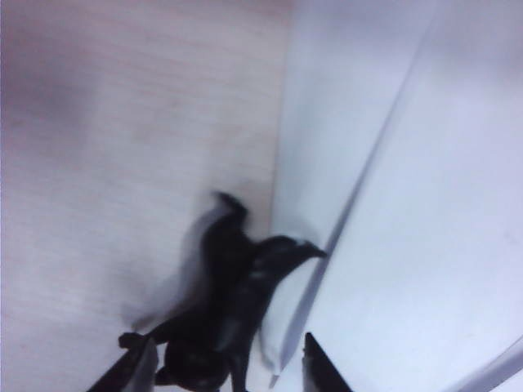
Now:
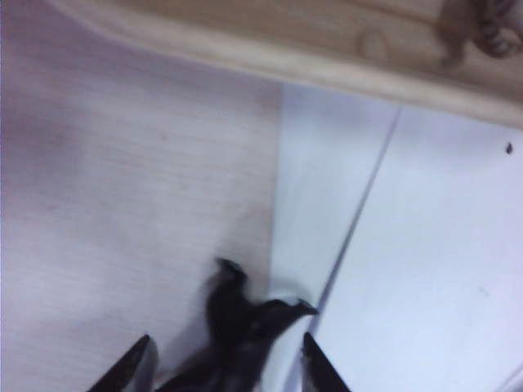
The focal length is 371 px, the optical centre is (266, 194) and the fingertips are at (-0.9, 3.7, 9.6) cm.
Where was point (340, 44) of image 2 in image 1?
out of view
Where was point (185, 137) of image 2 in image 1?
[180, 41]
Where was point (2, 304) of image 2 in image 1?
out of view
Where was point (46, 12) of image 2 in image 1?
out of view
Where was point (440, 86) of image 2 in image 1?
out of view
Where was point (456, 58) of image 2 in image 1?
out of view
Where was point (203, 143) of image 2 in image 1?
[200, 49]
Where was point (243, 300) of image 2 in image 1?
[243, 237]
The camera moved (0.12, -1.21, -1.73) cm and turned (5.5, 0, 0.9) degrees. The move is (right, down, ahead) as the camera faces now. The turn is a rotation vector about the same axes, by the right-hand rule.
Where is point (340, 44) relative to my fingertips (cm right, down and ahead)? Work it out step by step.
Match in image 1: out of view, so can't triangulate
Depth by eye ≈ 11.0 cm
Right of the camera = (x - centre x) × depth / focal length = (340 - 266) × 11.0 / 371 = 2.2 cm
Down from the camera = (y - centre y) × depth / focal length = (44 - 194) × 11.0 / 371 = -4.4 cm
From the fingertips = (right, down, depth) - fingertips = (2.2, -4.4, 11.0) - (-0.9, 3.7, 9.6) = (3.1, -8.1, 1.4) cm
Is that point where the fingertips would close? no
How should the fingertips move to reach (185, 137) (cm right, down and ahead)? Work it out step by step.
Match in image 1: (180, 41)
Lens distortion: small
Corrected for the turn = (180, 41) rotated by (-5.5, 0, -0.9) degrees = (181, 83)
Disparity in y = 83 - 137 = -54 px
Pixels from centre = 83 - 194 = -111 px
Depth = (focal length × move down - pixels from centre × move ahead) / disparity = (371 × (-1.21) - (-111) × (-1.73)) / (-54) = (-448.91 - 192.03) / (-54) = -640.94 / (-54) = 11.9 cm
Right of the camera = (x - centre x) × depth / focal length = (185 - 266) × 11.9 / 371 = -2.6 cm
Down from the camera = (y - centre y) × depth / focal length = (137 - 194) × 11.9 / 371 = -1.8 cm
From the fingertips = (right, down, depth) - fingertips = (-2.6, -1.8, 11.9) - (-0.9, 3.7, 9.6) = (-1.7, -5.5, 2.3) cm
Is that point where the fingertips would close? no
